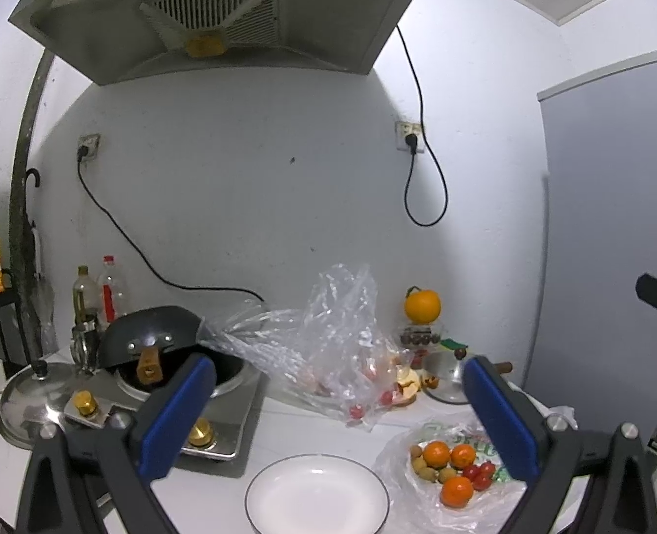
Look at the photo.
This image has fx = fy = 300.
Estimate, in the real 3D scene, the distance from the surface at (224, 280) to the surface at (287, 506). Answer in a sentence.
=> Going straight from the surface at (224, 280) to the surface at (287, 506) covers 60.1 cm.
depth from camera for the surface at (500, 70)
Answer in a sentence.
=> Looking through the camera, the surface at (500, 70) is about 80.6 cm away.
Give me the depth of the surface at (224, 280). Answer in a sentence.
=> The z-distance from the camera to the surface at (224, 280) is 77.6 cm.
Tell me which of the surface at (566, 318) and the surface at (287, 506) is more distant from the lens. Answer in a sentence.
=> From the camera's viewpoint, the farther of the surface at (566, 318) and the surface at (287, 506) is the surface at (566, 318).
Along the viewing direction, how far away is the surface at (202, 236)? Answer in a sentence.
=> The range from the camera to the surface at (202, 236) is 75.6 cm.
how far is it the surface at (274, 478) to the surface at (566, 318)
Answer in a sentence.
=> The surface at (566, 318) lies at a distance from the surface at (274, 478) of about 75.9 cm.
